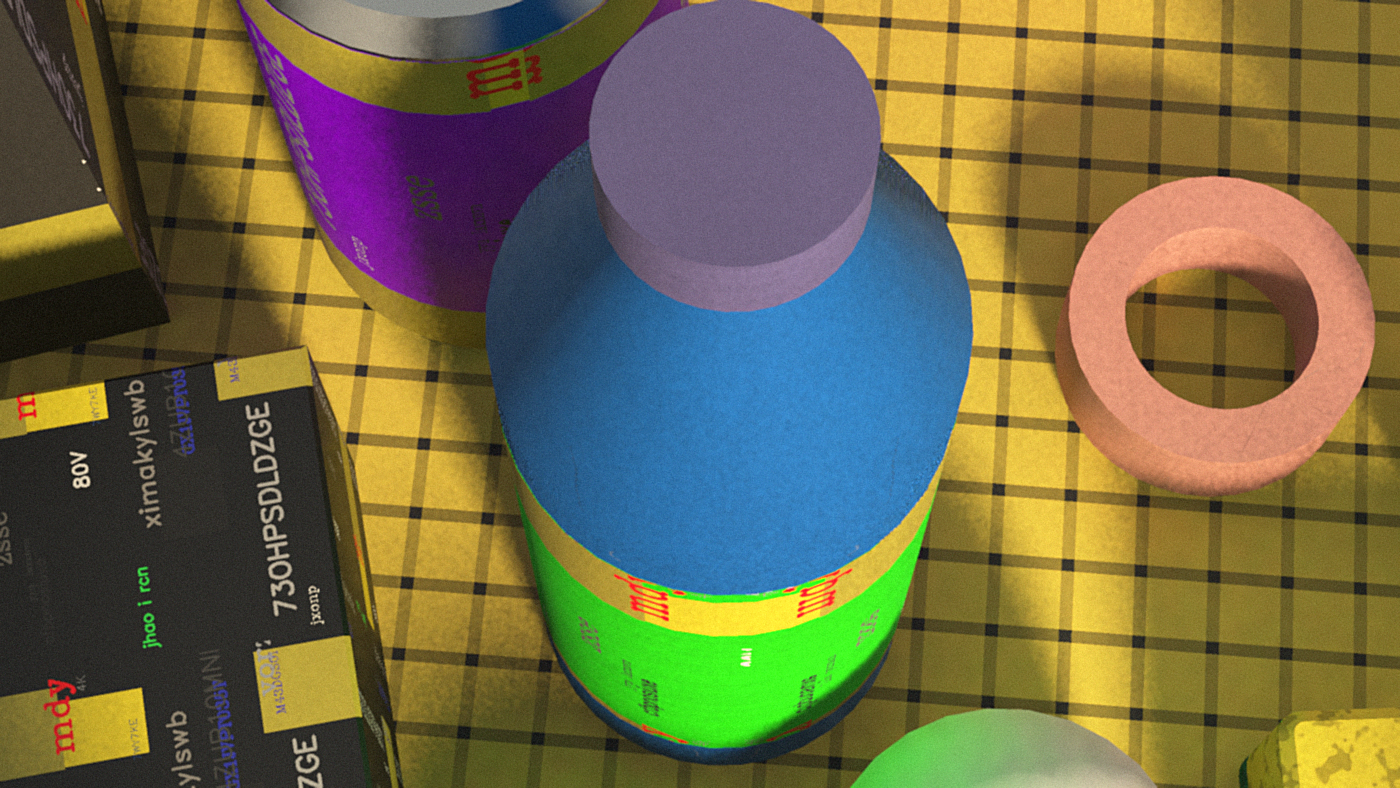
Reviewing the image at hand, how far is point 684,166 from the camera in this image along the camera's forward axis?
283 mm

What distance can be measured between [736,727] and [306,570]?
0.235ft

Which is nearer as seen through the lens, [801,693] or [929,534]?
[801,693]

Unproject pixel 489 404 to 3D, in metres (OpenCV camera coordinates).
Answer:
(-0.036, 0.002, 0.470)

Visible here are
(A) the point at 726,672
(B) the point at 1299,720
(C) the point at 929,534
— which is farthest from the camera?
(C) the point at 929,534

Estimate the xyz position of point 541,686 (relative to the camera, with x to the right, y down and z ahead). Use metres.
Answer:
(-0.026, 0.048, 0.455)

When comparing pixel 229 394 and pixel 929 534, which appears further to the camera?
pixel 929 534

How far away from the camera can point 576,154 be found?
0.337m

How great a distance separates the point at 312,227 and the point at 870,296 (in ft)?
0.635

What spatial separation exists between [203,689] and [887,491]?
0.116 m

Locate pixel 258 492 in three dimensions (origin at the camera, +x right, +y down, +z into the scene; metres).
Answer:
(-0.064, 0.014, 0.401)

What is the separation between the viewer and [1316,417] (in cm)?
45.0

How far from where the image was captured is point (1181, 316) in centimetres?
47.6

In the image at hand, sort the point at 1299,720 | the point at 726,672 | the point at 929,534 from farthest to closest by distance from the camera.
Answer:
1. the point at 929,534
2. the point at 1299,720
3. the point at 726,672

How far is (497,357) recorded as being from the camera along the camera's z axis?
0.333 m

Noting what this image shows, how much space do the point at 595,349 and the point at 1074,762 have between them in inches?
4.91

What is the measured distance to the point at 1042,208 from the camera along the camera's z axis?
1.581 feet

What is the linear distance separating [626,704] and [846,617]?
0.060 metres

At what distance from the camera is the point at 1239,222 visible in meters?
0.461

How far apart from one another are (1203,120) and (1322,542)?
79mm

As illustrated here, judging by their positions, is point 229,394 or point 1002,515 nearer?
point 229,394

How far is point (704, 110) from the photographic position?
0.285 m

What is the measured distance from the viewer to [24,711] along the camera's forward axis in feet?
1.282
